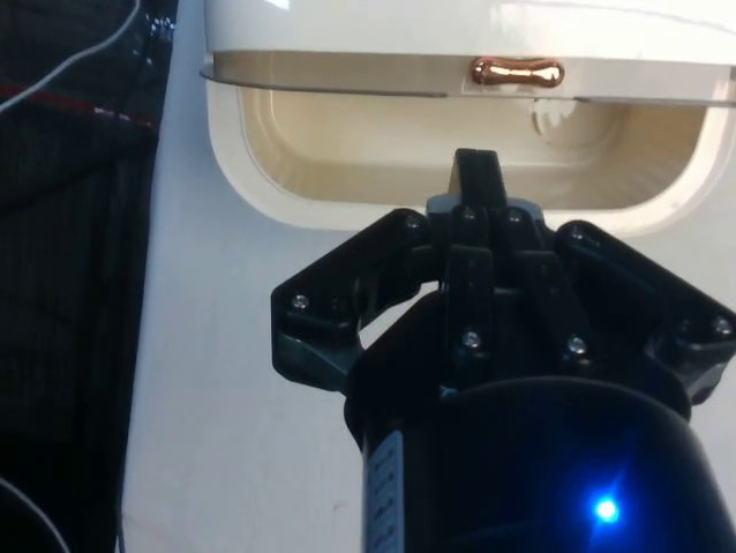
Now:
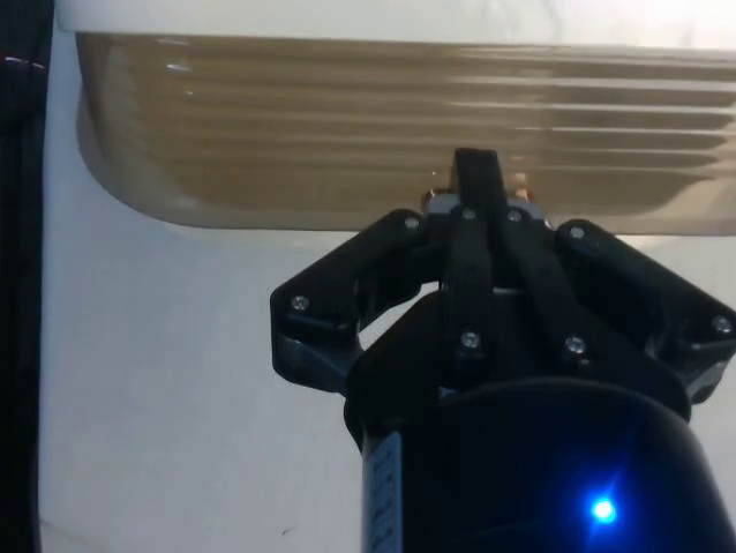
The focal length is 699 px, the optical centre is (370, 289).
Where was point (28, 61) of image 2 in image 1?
[113, 113]
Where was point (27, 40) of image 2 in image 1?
[115, 95]
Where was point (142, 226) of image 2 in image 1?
[224, 229]
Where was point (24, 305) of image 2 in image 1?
[99, 330]
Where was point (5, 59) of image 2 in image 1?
[94, 111]
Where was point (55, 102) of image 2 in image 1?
[162, 127]
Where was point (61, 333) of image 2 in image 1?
[154, 319]
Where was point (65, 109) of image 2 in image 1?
[169, 132]
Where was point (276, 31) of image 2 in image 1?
[347, 46]
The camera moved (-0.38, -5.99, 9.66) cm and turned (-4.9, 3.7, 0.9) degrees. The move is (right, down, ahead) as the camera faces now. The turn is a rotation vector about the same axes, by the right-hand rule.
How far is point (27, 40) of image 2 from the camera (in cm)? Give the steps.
In image 1: (115, 95)
Lens distortion: small
With the camera's turn undone = (115, 95) rotated by (4.9, -3.7, -0.9) degrees = (51, 27)
Shift in x = 51 - 27 = 24 px
Pixels from centre = 51 - 370 = -319 px
Depth = (focal length * move right - pixels from centre * move ahead) / shift = (699 * (-0.38) - (-319) * 9.66) / 24 = (-265.62 - (-3081.54)) / 24 = 2815.92 / 24 = 117.3 cm
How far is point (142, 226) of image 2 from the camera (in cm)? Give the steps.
In image 1: (224, 229)
Lens distortion: small
With the camera's turn undone = (224, 229) rotated by (4.9, -3.7, -0.9) degrees = (173, 169)
Shift in y = 169 - 226 = -57 px
Pixels from centre = 169 - 289 = -120 px
Depth = (focal length * move down - pixels from centre * move ahead) / shift = (699 * (-5.99) - (-120) * 9.66) / (-57) = (-4187.01 - (-1159.2)) / (-57) = -3027.81 / (-57) = 53.1 cm
